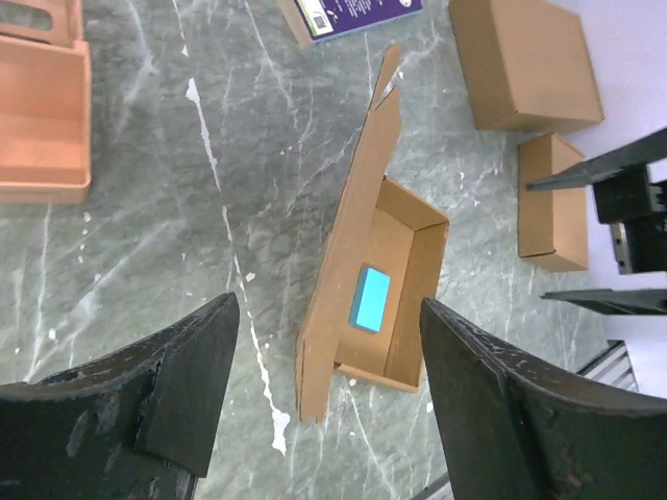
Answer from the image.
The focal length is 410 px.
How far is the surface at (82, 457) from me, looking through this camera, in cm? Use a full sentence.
The z-distance from the camera to the surface at (82, 457) is 6.2 cm.
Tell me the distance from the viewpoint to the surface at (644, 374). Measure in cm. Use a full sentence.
The surface at (644, 374) appears at a camera distance of 69.7 cm.
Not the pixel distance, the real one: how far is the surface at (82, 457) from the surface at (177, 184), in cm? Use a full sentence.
distance from the surface at (82, 457) to the surface at (177, 184) is roughly 29.0 cm
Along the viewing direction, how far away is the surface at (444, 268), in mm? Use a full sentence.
From the viewpoint of this photo, the surface at (444, 268) is 482 mm away.
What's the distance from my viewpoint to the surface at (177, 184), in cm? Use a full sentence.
From the viewpoint of this photo, the surface at (177, 184) is 32.5 cm away.
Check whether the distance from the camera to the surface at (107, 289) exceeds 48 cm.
no
